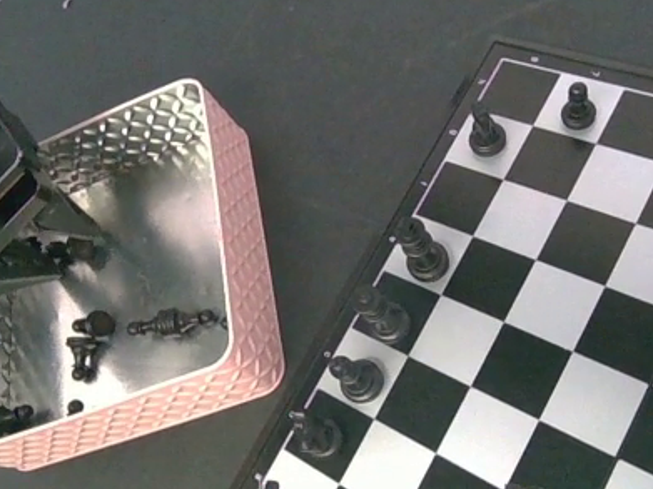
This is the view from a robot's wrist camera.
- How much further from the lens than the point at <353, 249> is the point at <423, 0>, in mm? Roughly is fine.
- Approximately 55 millimeters.
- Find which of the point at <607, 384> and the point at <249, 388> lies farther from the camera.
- The point at <249, 388>.
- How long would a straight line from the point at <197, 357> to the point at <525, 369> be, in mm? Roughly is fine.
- Approximately 170 millimeters.
